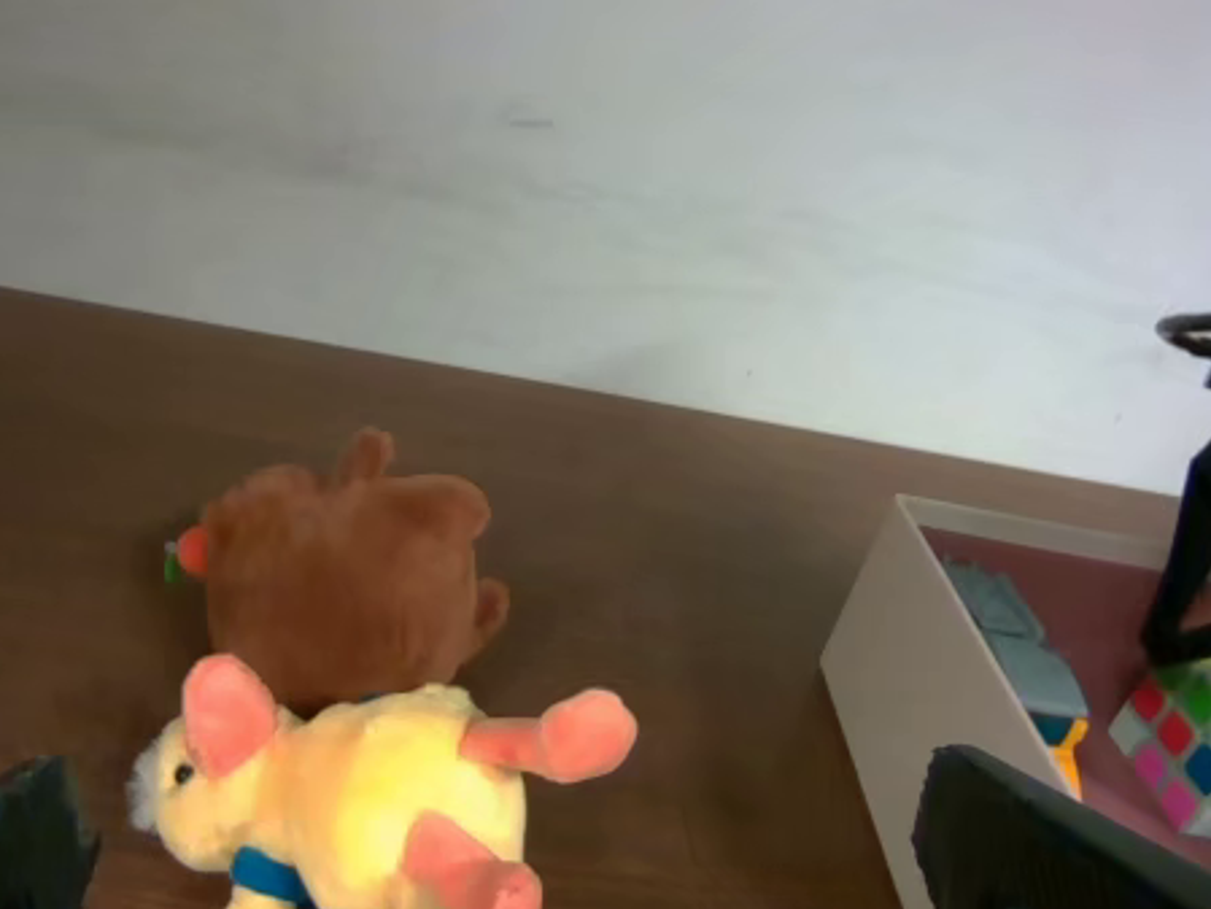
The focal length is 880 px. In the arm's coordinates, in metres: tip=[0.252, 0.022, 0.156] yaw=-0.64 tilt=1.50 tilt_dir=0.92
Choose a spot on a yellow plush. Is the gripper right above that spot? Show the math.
Yellow plush: pixel (357, 807)
Where the gripper would land: below the picture
Error right in the picture ≈ -0.020 m
Error up in the picture ≈ 0.084 m
Picture right, in the arm's axes = (cos(yaw), sin(yaw)) = (cos(-0.64), sin(-0.64)) = (0.802, -0.597)
Picture up, in the arm's axes = (-sin(yaw), cos(yaw)) = (0.597, 0.802)
Move = error right · picture right + error up · picture up = -0.020 · (0.802, -0.597) + 0.084 · (0.597, 0.802) = (0.034, 0.079) m
Target = tip + move = (0.252, 0.022) + (0.034, 0.079) = (0.286, 0.101) m
Length of the move = √(0.034² + 0.079²) = 0.086 m
Lined up (within 0.02 m)? 0.086 ≥ 0.02, so no
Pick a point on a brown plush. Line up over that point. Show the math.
Brown plush: pixel (351, 605)
Where the gripper would land: below the picture
Error right in the picture ≈ -0.034 m
Error up in the picture ≈ 0.164 m
Picture right, in the arm's axes = (cos(yaw), sin(yaw)) = (cos(-0.64), sin(-0.64)) = (0.802, -0.597)
Picture up, in the arm's axes = (-sin(yaw), cos(yaw)) = (0.597, 0.802)
Move = error right · picture right + error up · picture up = -0.034 · (0.802, -0.597) + 0.164 · (0.597, 0.802) = (0.071, 0.152) m
Target = tip + move = (0.252, 0.022) + (0.071, 0.152) = (0.323, 0.174) m
Length of the move = √(0.071² + 0.152²) = 0.168 m
Lined up before the move (within 0.02 m)? 0.168 ≥ 0.02, so no
